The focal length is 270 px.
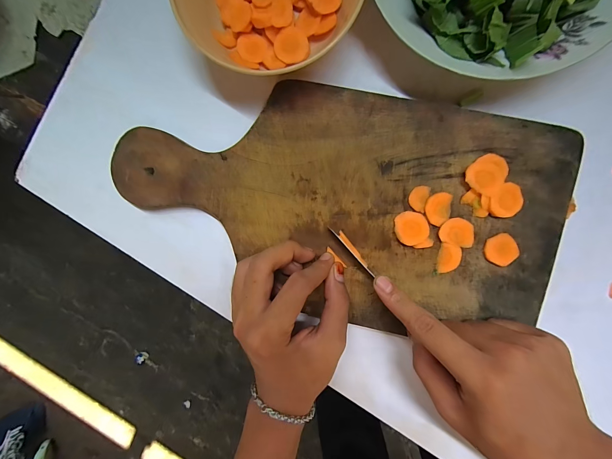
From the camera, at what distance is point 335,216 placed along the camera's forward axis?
0.770ft

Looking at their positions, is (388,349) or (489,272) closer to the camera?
(489,272)

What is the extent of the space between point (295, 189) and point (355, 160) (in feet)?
0.184

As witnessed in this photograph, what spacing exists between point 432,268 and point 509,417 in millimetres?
106

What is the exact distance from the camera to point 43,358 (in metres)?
1.092

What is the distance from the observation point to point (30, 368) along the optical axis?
3.622ft

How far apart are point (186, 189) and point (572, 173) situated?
1.050 feet

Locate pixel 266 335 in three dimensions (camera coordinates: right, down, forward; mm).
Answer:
(-26, 70, 181)

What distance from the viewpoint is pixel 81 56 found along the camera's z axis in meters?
0.263

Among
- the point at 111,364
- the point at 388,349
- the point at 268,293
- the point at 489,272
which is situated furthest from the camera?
the point at 111,364

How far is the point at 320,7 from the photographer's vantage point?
22.3cm

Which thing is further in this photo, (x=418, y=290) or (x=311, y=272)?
(x=418, y=290)

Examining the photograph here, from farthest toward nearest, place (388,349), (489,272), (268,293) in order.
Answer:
(388,349)
(489,272)
(268,293)

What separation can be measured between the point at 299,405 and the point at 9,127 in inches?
15.21

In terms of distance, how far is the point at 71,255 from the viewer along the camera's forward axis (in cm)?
108.5

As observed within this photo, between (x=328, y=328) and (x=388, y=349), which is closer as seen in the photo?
(x=328, y=328)

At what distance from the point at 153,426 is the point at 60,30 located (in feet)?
4.330

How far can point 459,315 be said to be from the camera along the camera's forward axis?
9.10 inches

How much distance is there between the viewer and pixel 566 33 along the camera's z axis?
19.9 cm

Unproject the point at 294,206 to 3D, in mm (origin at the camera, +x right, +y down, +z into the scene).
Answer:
(-10, -20, 237)

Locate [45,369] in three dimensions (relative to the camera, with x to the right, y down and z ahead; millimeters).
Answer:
(-1058, 569, 1108)

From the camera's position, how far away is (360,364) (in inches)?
10.15

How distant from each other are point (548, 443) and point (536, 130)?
0.708ft
